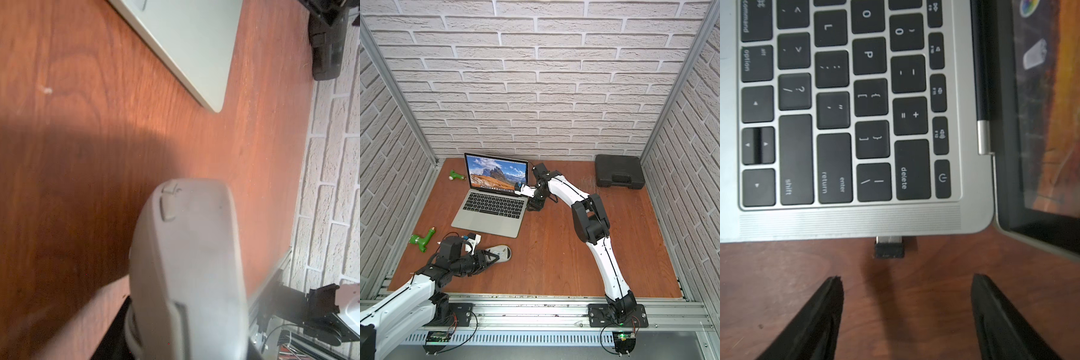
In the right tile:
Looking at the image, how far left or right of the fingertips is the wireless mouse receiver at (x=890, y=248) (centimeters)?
left 1.0
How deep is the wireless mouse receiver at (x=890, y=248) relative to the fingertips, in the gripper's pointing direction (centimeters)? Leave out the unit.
1.7
